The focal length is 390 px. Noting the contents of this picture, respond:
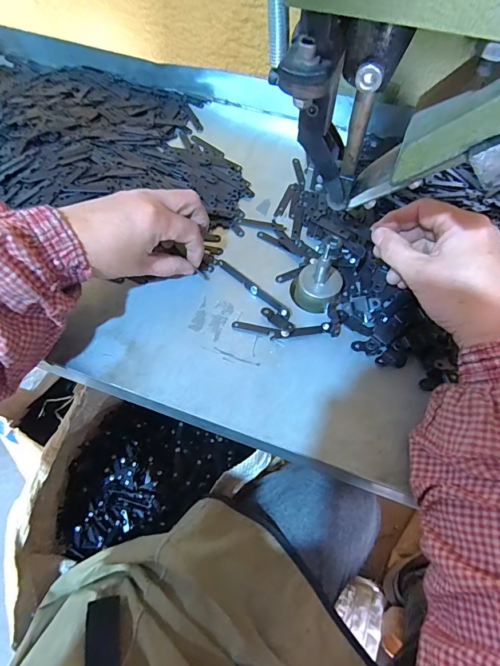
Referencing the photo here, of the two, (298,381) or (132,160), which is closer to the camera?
(298,381)

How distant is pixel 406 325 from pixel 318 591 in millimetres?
311

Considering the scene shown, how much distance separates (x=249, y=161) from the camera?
46.4cm

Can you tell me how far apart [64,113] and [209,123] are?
0.582 feet

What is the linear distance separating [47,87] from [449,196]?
0.519 metres

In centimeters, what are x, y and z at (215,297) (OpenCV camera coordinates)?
(-3.2, -3.3, 36.8)

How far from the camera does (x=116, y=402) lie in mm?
675

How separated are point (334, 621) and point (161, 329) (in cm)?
38.4

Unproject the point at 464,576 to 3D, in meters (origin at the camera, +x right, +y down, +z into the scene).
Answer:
(0.122, 0.139, 0.224)

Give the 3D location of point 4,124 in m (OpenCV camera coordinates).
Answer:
(-0.297, -0.253, 0.475)

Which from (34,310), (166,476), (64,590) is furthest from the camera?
(166,476)

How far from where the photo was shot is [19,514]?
1.512 feet

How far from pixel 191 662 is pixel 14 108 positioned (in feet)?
2.095

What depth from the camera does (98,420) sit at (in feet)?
2.163

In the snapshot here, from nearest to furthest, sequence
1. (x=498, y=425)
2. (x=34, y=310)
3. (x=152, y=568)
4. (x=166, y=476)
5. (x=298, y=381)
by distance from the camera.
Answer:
(x=498, y=425) < (x=34, y=310) < (x=298, y=381) < (x=152, y=568) < (x=166, y=476)

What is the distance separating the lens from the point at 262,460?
493 mm

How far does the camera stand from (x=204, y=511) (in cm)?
44.6

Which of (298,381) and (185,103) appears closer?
(298,381)

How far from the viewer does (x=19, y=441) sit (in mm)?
853

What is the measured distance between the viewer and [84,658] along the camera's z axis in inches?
14.17

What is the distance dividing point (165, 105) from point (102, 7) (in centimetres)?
106.7

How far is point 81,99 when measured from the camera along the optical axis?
502 mm

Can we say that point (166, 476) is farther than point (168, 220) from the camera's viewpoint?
Yes
